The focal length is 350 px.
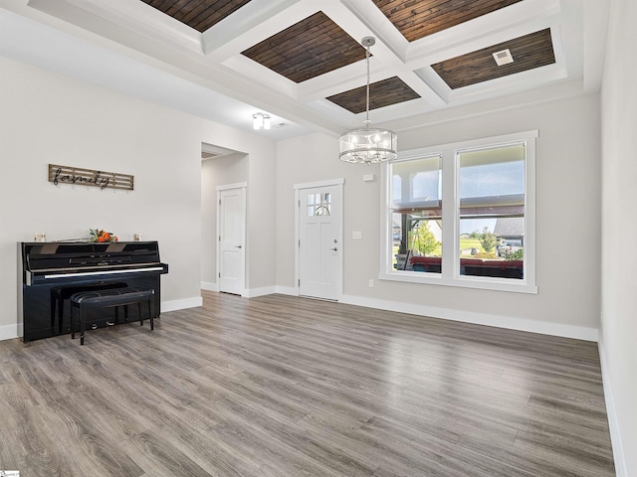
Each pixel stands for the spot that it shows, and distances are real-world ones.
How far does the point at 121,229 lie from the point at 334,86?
336 centimetres

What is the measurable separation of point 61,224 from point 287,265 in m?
3.71

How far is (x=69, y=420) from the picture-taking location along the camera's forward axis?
220 centimetres

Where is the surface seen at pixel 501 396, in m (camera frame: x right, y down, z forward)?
(1.33, 1.15, 2.58)

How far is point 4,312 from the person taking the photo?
3861mm

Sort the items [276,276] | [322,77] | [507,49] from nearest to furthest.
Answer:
[507,49], [322,77], [276,276]

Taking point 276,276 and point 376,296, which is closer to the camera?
point 376,296

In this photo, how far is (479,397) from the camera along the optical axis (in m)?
2.56

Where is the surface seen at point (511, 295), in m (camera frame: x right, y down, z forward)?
(2.40, 0.71, 4.42)

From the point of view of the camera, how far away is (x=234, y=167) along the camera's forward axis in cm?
685

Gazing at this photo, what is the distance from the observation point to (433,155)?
508cm

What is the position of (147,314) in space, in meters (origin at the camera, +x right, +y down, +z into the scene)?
(-2.28, 1.02, 4.74)

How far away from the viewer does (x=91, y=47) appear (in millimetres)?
3568

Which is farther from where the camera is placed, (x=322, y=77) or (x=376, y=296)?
(x=376, y=296)

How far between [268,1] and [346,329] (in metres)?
3.46

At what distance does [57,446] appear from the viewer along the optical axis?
1.93 metres

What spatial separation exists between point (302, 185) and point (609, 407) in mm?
5294

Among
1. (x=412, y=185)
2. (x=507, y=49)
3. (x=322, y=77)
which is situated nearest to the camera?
(x=507, y=49)

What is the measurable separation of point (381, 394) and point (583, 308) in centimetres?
288

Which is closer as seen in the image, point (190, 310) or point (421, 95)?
point (421, 95)

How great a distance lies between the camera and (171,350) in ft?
11.6

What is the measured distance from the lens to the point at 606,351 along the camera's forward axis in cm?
274

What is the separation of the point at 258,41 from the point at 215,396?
9.63 feet
